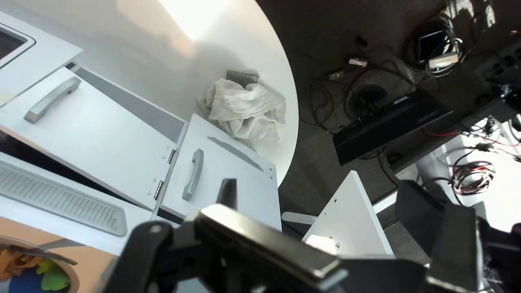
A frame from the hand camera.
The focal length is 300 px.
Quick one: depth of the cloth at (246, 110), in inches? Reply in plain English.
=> Relative to the camera, the cloth at (246, 110) sits at a depth of 27.5in.
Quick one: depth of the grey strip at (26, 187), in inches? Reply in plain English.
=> Relative to the camera, the grey strip at (26, 187) sits at a depth of 14.9in.
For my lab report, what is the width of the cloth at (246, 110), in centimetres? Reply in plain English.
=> The true width of the cloth at (246, 110) is 12.2cm.
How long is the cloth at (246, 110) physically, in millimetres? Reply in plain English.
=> End to end, the cloth at (246, 110) spans about 218mm.
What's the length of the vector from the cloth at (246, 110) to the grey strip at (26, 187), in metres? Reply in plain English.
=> The straight-line distance between the cloth at (246, 110) and the grey strip at (26, 187) is 0.437m.
